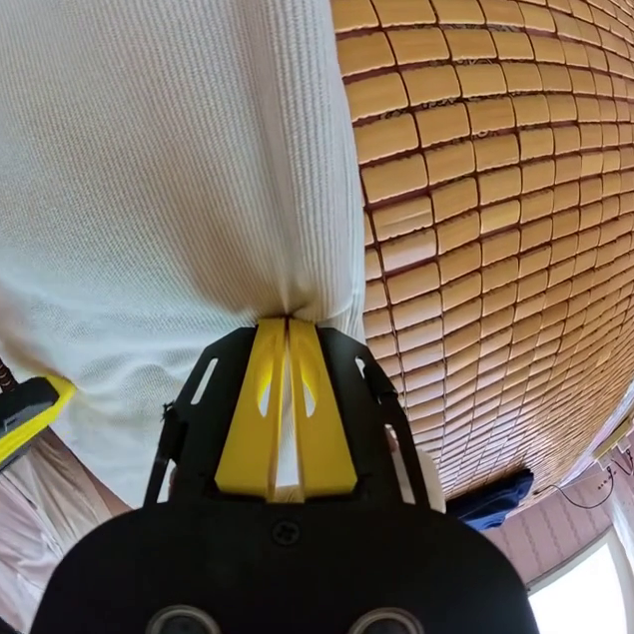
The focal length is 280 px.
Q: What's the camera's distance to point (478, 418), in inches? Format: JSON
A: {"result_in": 13.1}
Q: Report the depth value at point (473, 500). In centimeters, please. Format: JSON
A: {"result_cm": 50.9}
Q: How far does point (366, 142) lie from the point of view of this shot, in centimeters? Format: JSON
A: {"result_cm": 14.7}
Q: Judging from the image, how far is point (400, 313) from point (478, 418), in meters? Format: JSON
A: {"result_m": 0.236}
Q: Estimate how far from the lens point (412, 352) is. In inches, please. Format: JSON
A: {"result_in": 9.7}
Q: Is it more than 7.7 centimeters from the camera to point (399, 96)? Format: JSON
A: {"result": true}
